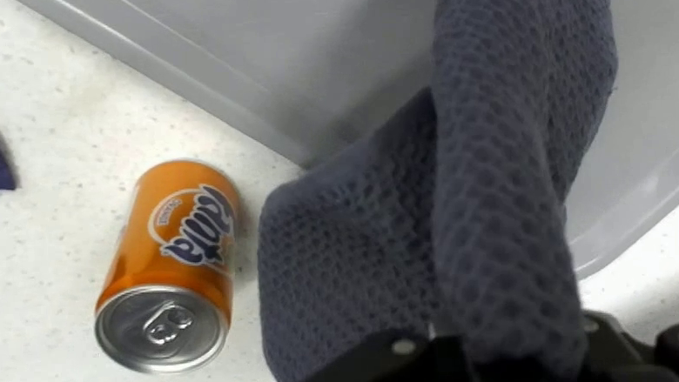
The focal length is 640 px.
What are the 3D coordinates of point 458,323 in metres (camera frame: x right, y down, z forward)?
(0.022, 0.025, 0.117)

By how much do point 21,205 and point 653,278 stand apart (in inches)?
15.65

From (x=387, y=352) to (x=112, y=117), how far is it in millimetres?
257

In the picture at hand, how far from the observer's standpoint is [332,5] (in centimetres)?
30.7

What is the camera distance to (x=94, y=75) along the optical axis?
320 millimetres

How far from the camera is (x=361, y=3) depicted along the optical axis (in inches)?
12.11

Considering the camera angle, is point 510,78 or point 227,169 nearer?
point 510,78

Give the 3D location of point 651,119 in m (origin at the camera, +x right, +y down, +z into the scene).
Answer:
(0.179, -0.041, 0.356)

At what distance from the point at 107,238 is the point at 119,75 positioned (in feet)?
0.331

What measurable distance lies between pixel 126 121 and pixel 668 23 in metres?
0.283

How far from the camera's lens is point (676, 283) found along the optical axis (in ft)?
1.404

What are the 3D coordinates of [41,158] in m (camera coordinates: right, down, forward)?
(-0.153, -0.016, 0.342)

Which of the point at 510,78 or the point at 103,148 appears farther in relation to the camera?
the point at 103,148

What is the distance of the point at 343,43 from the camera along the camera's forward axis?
1.040 feet

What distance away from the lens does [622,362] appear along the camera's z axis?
0.110 m

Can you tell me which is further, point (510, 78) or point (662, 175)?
point (662, 175)

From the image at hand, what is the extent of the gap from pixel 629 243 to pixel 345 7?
23.4cm

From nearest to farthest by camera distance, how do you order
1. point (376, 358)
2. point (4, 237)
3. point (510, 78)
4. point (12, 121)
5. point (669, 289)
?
point (376, 358) < point (510, 78) < point (12, 121) < point (4, 237) < point (669, 289)

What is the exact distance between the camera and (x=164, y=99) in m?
0.330

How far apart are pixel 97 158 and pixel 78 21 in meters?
0.080

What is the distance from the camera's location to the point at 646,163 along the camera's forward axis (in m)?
0.372

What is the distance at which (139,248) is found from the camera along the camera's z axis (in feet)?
0.929

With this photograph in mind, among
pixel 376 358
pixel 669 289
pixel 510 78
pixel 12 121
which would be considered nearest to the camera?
pixel 376 358
